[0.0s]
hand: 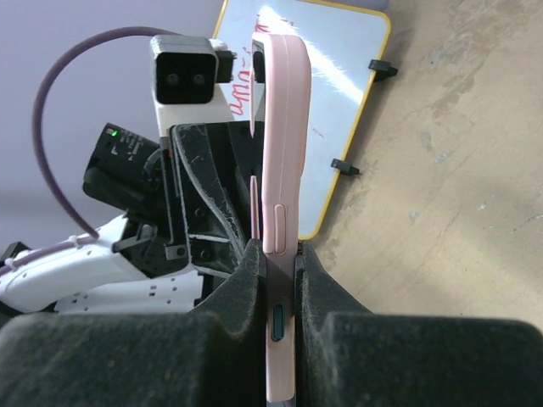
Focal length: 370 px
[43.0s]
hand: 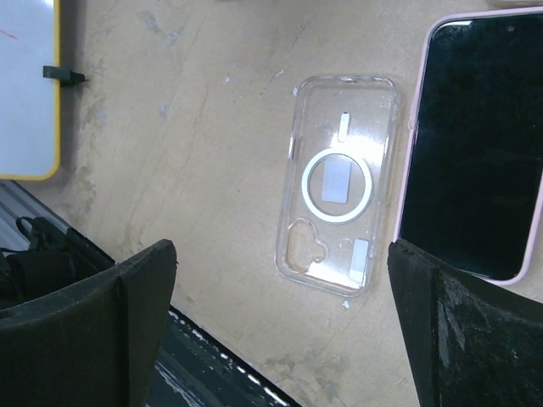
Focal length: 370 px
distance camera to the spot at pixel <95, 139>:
43.9 cm.
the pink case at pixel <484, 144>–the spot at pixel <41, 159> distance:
46.0 cm.
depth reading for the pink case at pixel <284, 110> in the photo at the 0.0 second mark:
10.4 cm.
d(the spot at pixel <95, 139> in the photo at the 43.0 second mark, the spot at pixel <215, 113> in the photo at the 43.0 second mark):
19.0 cm.
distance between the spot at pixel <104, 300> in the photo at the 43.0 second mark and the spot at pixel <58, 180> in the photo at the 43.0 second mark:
46.6 cm.
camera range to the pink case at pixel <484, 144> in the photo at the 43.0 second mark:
20.4 cm.
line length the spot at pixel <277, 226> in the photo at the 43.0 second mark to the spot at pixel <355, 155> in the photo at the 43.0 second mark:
8.6 cm.
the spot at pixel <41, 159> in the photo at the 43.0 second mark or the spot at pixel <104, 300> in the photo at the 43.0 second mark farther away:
The spot at pixel <41, 159> in the photo at the 43.0 second mark.
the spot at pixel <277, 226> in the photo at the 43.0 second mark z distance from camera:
29.8 cm.
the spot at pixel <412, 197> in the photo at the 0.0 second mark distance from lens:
41.3 cm.
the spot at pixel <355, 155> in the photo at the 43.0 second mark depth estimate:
25.8 cm.
